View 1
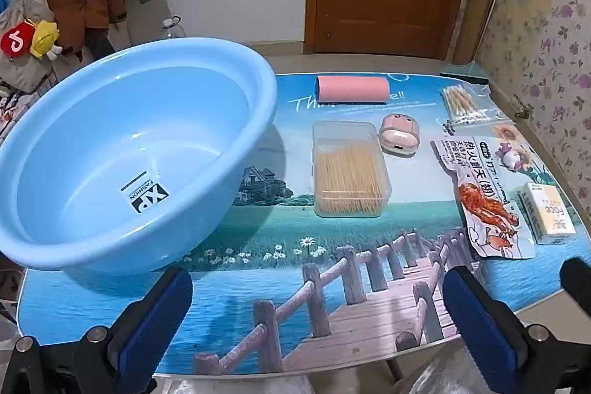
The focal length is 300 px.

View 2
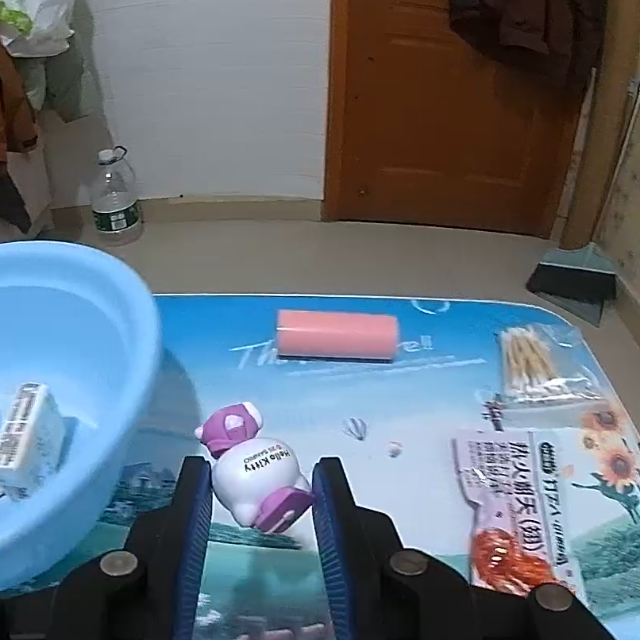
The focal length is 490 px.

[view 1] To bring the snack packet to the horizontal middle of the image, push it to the left.
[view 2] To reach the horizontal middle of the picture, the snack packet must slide left.
